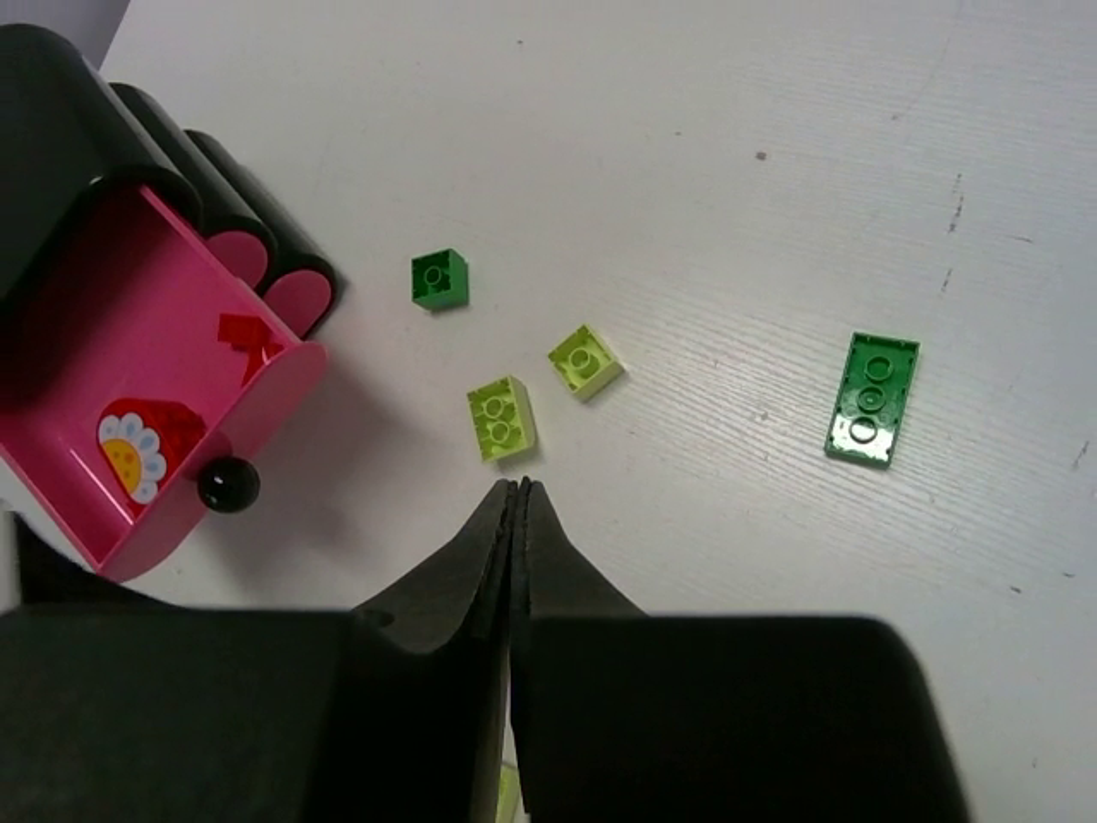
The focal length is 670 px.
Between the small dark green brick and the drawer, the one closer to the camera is the drawer.
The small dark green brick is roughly 39mm across.
